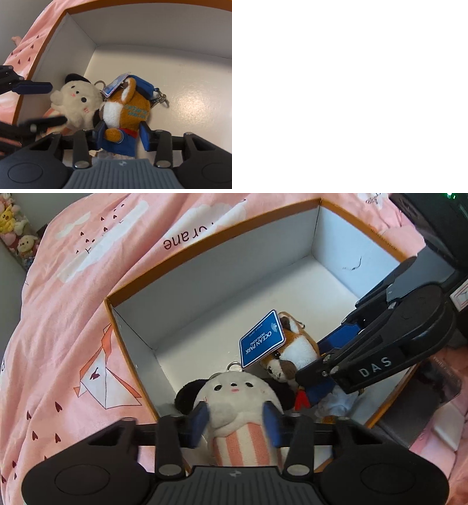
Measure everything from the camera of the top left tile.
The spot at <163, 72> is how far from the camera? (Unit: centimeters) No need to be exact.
~21 cm

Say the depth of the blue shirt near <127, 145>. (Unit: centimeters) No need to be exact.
~15 cm

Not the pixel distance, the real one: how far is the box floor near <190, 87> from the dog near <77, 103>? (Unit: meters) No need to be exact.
~0.16 m

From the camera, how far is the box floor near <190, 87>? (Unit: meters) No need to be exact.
~0.18 m

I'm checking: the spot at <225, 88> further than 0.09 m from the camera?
yes

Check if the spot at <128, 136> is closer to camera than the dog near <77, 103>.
yes

